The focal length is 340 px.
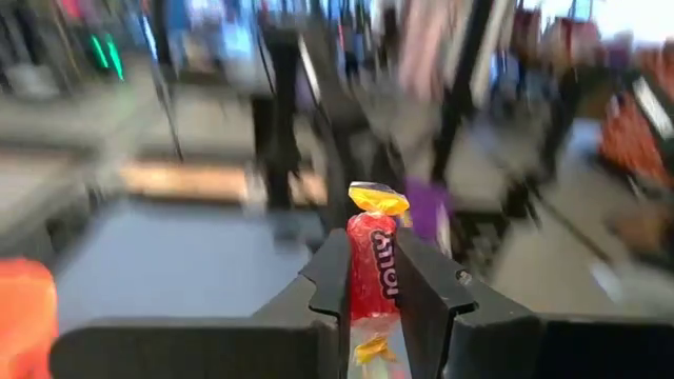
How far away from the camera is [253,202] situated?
0.80 meters

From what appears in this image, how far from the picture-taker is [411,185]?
778mm

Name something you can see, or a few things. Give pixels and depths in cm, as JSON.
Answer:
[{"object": "red candy", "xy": [371, 264], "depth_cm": 9.6}]

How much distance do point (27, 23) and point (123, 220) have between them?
4318 mm

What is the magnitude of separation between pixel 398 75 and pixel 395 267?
13.207ft

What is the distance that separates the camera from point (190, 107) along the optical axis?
154.69 inches

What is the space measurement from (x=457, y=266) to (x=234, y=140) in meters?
3.37

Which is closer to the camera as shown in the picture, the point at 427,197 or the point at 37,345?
the point at 37,345

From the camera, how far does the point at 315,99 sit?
482 millimetres

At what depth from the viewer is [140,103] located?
387.2 cm

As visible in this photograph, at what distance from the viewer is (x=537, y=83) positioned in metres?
2.94

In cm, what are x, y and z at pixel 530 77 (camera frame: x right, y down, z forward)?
(166.4, -100.6, 294.9)

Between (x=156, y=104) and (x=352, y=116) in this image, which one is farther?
(x=156, y=104)

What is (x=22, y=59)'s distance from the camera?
3.57 meters

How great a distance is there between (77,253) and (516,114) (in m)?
3.38

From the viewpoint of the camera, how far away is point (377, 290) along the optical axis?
0.09m

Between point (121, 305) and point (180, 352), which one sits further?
point (121, 305)

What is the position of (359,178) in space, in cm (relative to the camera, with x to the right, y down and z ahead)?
(2.4, -1.7, 41.2)
